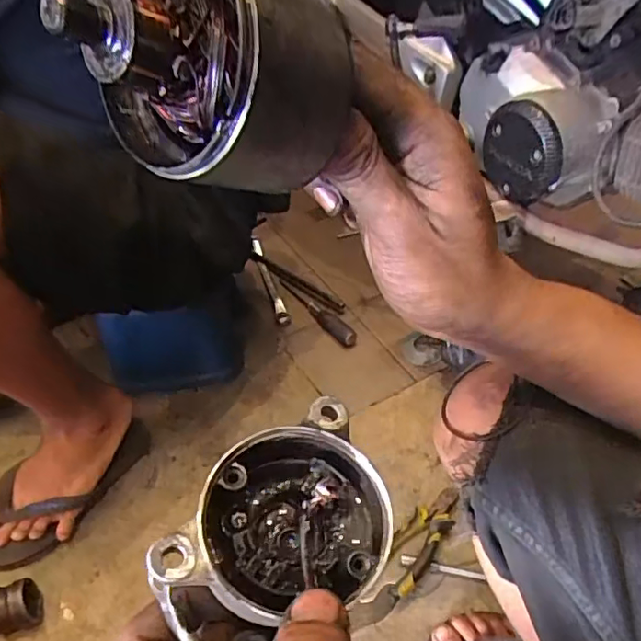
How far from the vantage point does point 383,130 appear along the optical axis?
225mm

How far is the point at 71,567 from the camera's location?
0.709 m

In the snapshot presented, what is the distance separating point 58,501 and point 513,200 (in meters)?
0.718

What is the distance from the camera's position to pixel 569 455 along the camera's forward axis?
1.006 feet

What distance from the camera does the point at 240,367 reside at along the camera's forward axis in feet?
3.139

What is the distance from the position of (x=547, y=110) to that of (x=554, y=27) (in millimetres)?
91

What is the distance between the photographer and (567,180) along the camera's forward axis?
0.755 metres

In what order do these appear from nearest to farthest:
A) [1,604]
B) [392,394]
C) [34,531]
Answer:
[1,604] < [34,531] < [392,394]

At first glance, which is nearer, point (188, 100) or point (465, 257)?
point (188, 100)

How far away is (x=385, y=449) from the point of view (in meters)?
0.799

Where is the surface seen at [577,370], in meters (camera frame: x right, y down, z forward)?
(0.131, 0.027, 0.287)

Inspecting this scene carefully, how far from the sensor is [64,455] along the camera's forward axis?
75.7cm

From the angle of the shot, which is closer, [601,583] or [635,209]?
[601,583]

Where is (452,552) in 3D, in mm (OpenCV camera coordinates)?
(169, 295, 687)

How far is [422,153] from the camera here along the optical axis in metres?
0.224

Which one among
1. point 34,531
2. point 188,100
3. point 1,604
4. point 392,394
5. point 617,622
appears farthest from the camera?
point 392,394

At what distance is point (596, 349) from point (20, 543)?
73.6 centimetres

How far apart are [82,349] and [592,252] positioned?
2.717ft

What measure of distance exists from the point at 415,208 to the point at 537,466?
0.171 metres

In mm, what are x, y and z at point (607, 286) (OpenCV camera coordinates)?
(546, -58, 1085)

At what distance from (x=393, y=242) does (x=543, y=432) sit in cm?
15.9

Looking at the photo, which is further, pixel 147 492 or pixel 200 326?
pixel 200 326

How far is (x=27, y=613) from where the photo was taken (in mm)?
641
